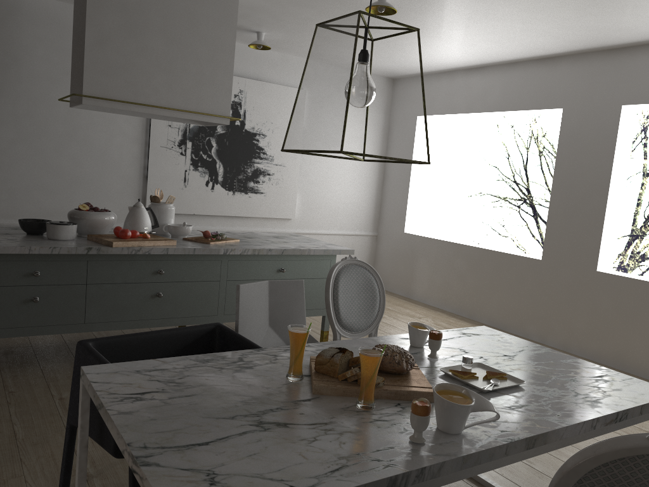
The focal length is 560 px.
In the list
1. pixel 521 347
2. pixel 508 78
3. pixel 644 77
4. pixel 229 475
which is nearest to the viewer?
pixel 229 475

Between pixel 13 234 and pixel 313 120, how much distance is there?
7.72 ft

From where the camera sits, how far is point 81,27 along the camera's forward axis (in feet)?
10.6

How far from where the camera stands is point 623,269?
4.58 metres

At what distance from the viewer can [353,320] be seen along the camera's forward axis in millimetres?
2744

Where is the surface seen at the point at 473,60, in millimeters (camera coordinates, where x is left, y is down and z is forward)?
(-1349, -1652, 5078)

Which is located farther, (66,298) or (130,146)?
(130,146)

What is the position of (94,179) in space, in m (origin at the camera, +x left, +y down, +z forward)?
(1.95, -0.54, 4.76)

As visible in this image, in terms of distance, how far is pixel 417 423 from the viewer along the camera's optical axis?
1.36 metres

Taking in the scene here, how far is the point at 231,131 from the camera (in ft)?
17.5

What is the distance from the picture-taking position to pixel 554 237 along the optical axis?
183 inches

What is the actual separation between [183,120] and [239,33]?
56.0 inches

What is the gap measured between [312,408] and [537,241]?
4267 mm

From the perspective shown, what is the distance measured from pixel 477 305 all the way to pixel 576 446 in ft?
8.39

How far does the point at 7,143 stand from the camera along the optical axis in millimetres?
4370

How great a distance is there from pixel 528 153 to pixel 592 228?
1222 millimetres

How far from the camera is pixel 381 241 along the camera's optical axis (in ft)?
21.3

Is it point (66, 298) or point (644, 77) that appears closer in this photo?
point (66, 298)

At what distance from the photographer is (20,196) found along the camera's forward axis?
4.48 m

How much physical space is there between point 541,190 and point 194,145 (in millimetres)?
3233

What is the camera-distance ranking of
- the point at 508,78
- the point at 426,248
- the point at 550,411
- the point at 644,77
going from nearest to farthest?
the point at 550,411
the point at 644,77
the point at 508,78
the point at 426,248

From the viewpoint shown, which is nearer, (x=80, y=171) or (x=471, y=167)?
(x=80, y=171)

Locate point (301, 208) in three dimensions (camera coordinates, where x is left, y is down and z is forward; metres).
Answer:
(0.24, -0.36, 5.94)
